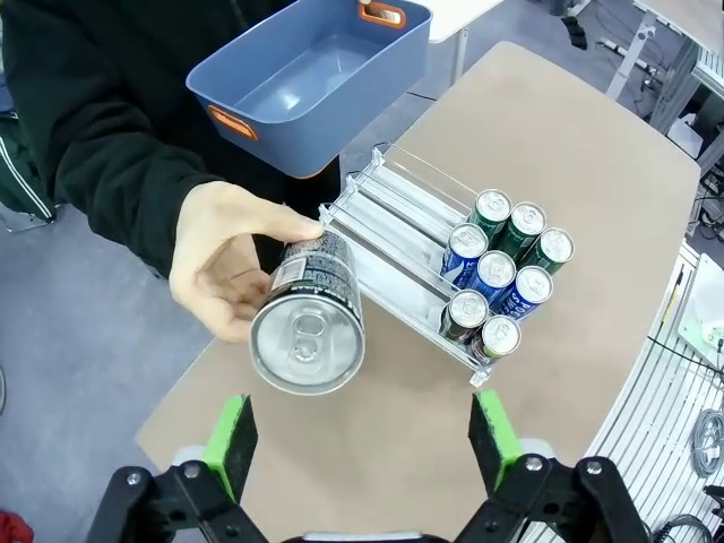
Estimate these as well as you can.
[INFO] distance from camera to the spot at column 430, row 118: 77.8 cm
[INFO] the spot at column 290, row 367 vs the spot at column 451, row 306 nearer: the spot at column 290, row 367
[INFO] the spot at column 33, row 300 depth (from camera): 165.2 cm
[INFO] the spot at column 105, row 31 depth from viewpoint: 35.2 cm
[INFO] depth to the spot at column 217, row 77: 44.7 cm
[INFO] camera range to the spot at column 492, row 197: 54.5 cm
[INFO] measured distance the spot at column 105, row 31 to the spot at column 217, row 77: 16.3 cm
